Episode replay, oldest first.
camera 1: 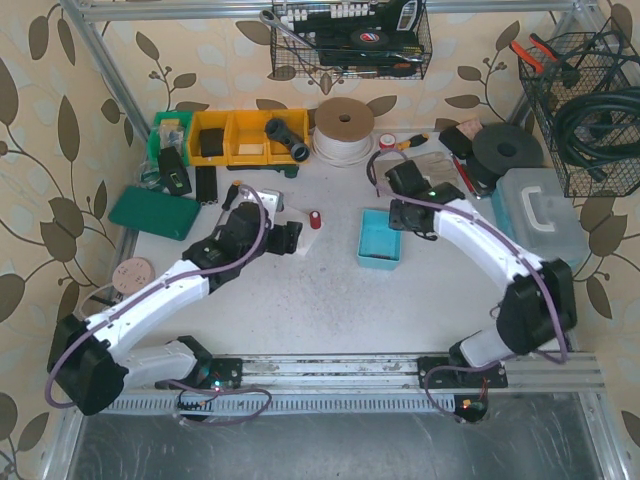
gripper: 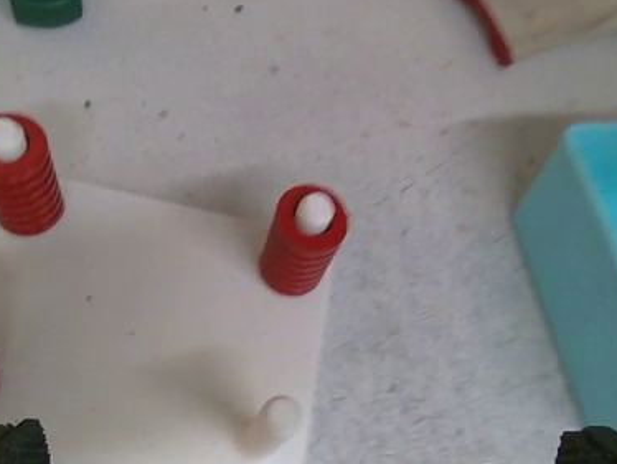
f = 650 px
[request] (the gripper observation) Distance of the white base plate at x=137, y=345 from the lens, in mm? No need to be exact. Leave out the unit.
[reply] 270
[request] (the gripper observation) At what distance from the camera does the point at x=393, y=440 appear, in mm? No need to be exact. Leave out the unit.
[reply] 285
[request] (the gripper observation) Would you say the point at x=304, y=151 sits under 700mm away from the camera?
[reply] Yes.
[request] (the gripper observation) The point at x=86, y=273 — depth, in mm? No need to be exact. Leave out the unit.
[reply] 279
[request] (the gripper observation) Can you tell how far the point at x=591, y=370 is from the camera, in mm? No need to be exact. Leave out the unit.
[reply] 297
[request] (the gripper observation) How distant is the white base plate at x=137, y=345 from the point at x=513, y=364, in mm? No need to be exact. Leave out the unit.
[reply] 178
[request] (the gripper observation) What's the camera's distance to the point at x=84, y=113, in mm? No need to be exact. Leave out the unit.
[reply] 329
